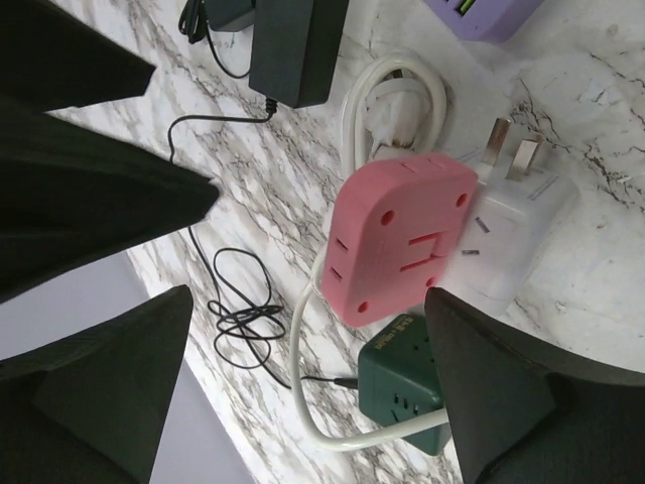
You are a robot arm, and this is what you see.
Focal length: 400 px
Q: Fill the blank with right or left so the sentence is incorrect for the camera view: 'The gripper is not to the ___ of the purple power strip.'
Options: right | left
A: left
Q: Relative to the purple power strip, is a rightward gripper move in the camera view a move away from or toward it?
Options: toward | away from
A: toward
